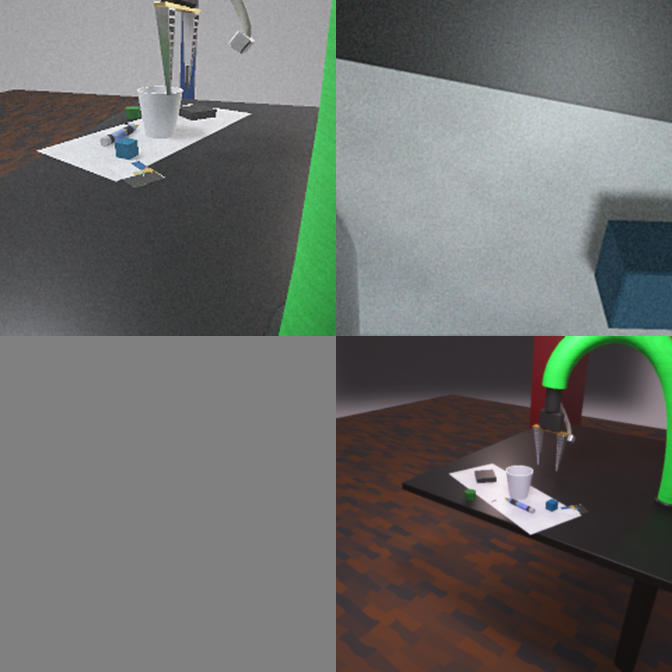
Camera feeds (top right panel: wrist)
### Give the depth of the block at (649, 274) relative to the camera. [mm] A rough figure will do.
204mm

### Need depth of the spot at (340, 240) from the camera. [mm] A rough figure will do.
210mm

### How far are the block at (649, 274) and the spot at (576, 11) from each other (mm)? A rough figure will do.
89mm

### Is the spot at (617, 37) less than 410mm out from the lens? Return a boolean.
True

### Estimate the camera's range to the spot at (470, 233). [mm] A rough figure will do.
226mm

